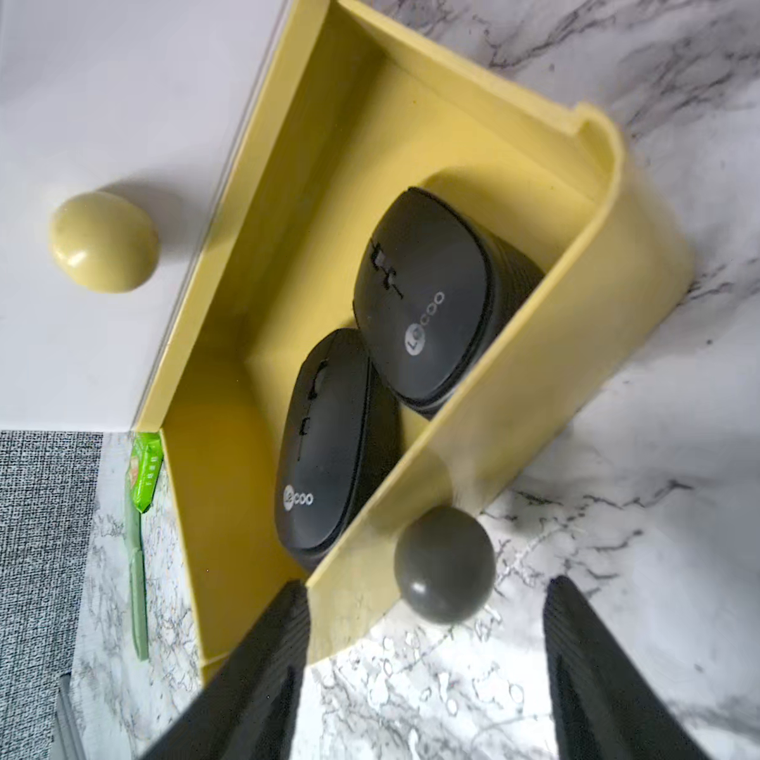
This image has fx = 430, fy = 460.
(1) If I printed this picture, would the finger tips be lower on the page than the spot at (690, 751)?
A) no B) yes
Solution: A
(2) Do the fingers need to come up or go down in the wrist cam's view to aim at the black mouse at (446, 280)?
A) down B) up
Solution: B
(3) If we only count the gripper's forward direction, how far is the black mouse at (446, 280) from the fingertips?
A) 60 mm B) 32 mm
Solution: A
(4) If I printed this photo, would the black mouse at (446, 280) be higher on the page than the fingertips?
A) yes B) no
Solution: A
